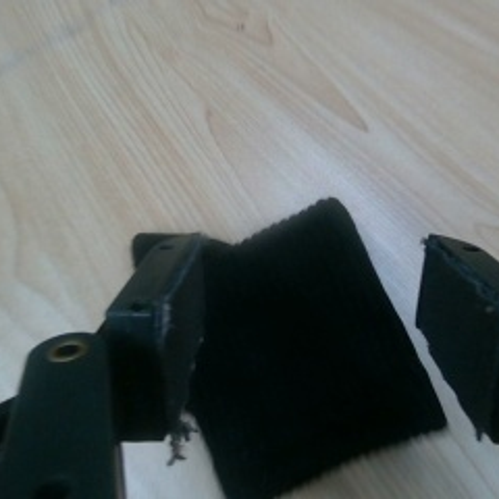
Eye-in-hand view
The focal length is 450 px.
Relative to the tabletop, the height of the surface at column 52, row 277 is 0 millimetres.
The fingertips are 59 millimetres off the tabletop.
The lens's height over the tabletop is 166 millimetres.
